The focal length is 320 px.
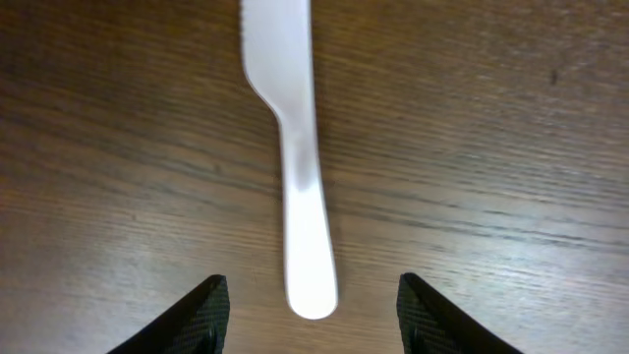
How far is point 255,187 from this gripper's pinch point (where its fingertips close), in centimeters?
5.3

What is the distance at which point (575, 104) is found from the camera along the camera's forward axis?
11.5cm

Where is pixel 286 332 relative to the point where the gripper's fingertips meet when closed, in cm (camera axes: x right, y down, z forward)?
(-1.4, 4.6, 6.8)

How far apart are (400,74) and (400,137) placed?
0.023 meters

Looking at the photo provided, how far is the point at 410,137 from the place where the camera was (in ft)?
0.401

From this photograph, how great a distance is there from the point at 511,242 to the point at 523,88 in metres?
0.066

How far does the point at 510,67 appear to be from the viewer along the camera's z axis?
0.111 metres

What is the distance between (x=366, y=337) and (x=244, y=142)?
0.384 ft

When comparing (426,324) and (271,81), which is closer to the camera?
(426,324)

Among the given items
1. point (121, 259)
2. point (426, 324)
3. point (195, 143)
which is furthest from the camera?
point (121, 259)

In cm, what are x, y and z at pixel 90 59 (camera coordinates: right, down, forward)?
(-8.2, -4.3, 11.5)

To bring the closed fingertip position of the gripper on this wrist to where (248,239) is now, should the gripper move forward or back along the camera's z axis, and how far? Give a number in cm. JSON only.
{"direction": "forward", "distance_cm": 4.7}

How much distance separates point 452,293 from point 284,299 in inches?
3.17

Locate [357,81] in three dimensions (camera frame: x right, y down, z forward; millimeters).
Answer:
(15, -35, 115)

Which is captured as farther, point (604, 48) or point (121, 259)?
point (121, 259)

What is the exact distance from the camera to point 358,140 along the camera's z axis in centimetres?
12.3

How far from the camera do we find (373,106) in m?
0.118

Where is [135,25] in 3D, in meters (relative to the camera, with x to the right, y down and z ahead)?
(-0.063, -0.053, 0.110)

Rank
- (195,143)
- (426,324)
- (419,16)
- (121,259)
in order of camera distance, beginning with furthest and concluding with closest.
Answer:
(121,259), (195,143), (419,16), (426,324)

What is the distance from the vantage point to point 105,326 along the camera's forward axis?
0.543 feet

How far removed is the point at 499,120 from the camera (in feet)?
0.389

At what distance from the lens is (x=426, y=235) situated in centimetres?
13.8

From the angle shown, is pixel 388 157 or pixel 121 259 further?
pixel 121 259

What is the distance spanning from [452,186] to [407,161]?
0.022 m

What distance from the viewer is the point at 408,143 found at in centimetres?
12.3

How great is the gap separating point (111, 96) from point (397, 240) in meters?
0.129

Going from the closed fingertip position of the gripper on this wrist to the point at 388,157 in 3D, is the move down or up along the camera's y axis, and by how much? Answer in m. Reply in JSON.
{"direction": "up", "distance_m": 0.041}
